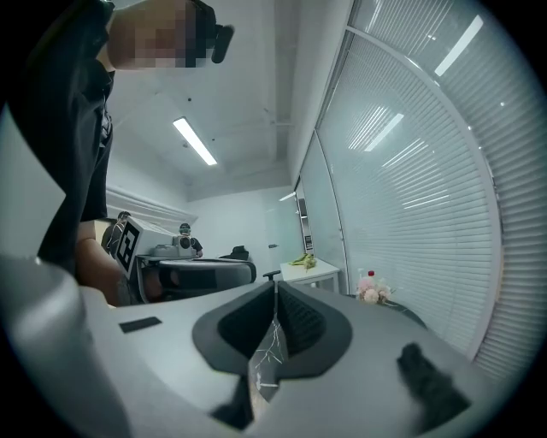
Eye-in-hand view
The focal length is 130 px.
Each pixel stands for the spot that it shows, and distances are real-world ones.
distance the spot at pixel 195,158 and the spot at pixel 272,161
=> 215.7 cm.
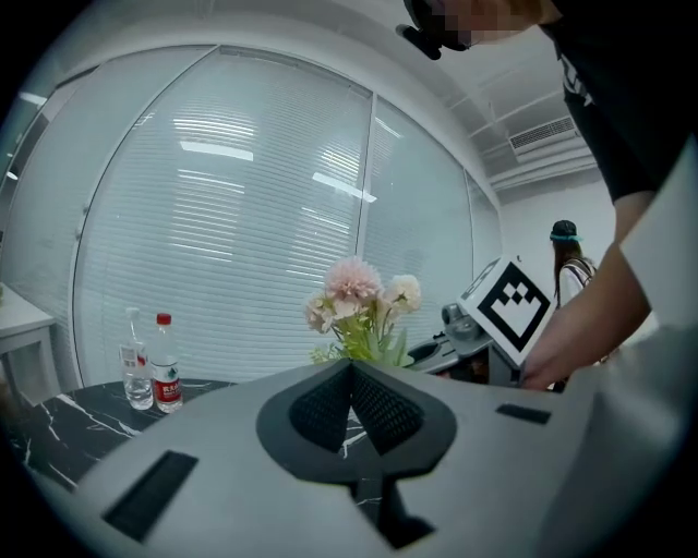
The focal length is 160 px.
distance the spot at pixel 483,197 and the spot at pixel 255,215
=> 218.8 cm.
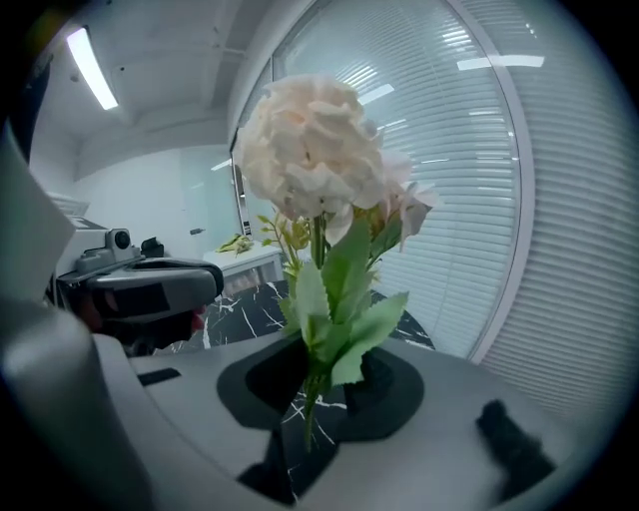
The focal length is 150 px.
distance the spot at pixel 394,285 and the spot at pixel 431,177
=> 38.3 cm.
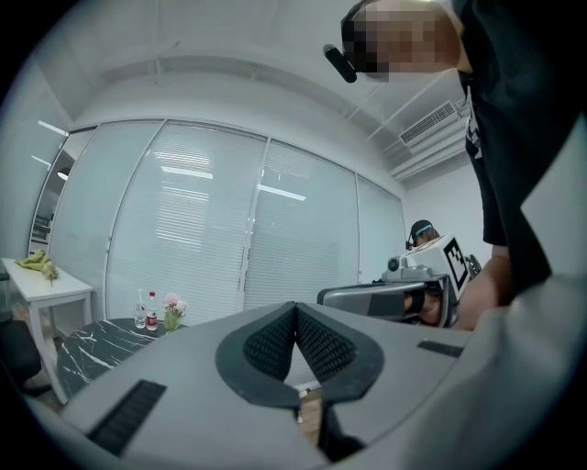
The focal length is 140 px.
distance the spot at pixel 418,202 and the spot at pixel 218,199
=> 273.3 cm.
